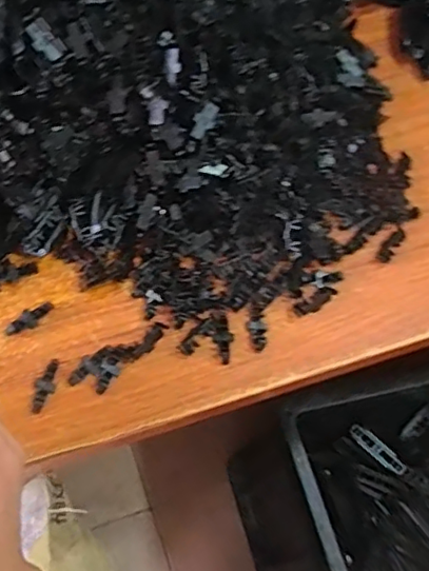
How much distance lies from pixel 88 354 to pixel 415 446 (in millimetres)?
558

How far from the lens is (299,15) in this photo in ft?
1.667

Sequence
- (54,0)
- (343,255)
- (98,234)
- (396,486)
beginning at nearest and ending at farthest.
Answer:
(54,0)
(98,234)
(343,255)
(396,486)

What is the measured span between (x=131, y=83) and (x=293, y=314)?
0.196 meters

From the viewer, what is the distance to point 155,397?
396mm

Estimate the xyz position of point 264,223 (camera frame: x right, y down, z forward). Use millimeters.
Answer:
(34, -46, 452)

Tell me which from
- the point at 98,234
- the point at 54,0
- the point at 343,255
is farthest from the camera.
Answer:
the point at 343,255

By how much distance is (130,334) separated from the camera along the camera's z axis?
0.412 metres

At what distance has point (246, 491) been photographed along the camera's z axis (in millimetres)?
936

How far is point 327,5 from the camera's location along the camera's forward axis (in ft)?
1.805

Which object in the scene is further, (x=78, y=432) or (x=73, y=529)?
(x=73, y=529)

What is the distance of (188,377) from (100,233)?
0.115 m

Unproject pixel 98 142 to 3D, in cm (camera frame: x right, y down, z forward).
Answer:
(-8.2, -10.1, 41.2)

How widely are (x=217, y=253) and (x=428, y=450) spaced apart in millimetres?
510

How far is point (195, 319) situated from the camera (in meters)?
0.423

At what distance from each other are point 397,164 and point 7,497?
1.306 ft

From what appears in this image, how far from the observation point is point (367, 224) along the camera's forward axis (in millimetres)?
484

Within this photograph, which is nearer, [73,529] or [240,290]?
[240,290]

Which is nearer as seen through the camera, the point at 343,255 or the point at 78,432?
the point at 78,432

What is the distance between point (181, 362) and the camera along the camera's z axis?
0.409 m

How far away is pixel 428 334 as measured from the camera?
0.457 metres

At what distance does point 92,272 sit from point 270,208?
0.138 m

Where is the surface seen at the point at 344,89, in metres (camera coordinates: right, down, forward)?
(0.103, -0.161, 0.502)
